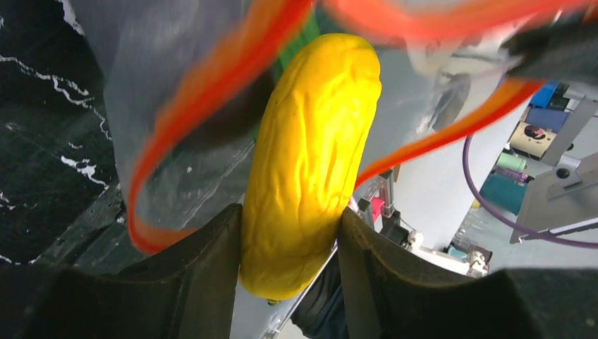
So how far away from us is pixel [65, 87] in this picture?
199 millimeters
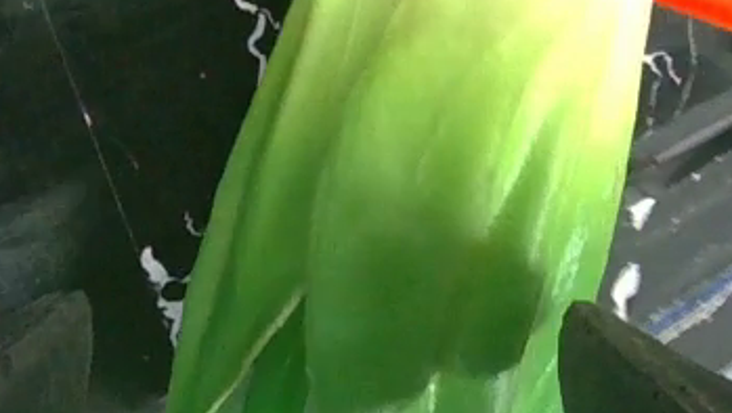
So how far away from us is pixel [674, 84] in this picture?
265 millimeters
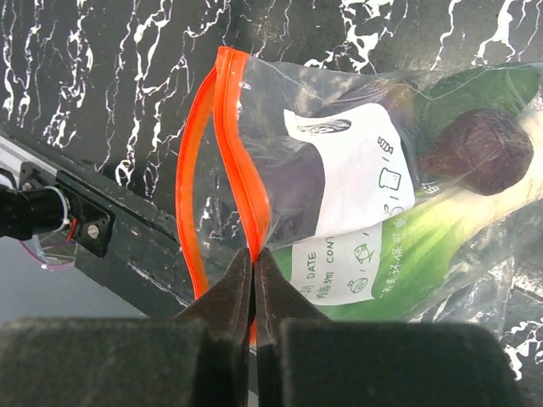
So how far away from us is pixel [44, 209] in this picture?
471 millimeters
